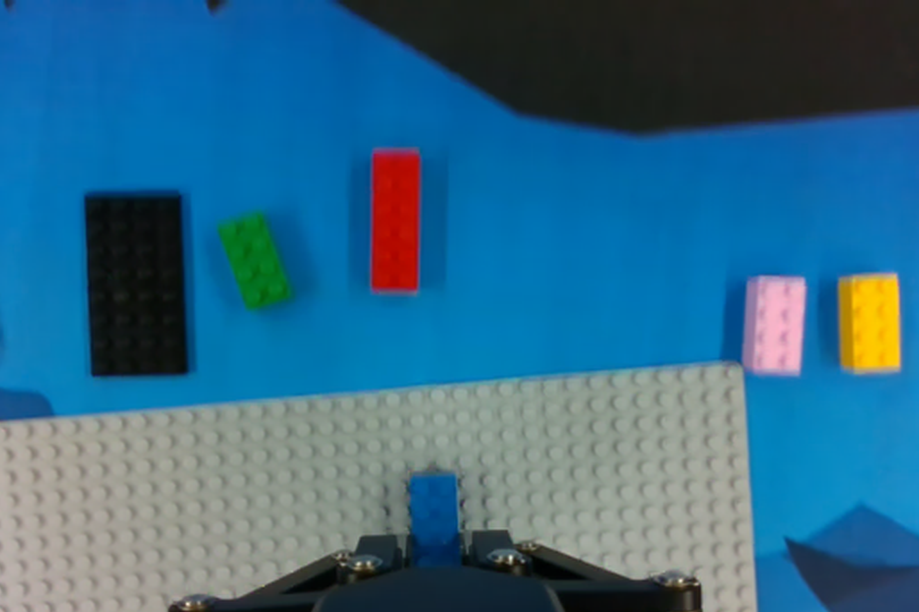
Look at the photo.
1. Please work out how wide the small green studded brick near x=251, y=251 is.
approx. 1.5 cm
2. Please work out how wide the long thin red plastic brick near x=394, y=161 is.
approx. 1.6 cm
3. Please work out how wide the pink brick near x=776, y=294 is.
approx. 1.9 cm
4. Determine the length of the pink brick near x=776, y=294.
approx. 3.4 cm
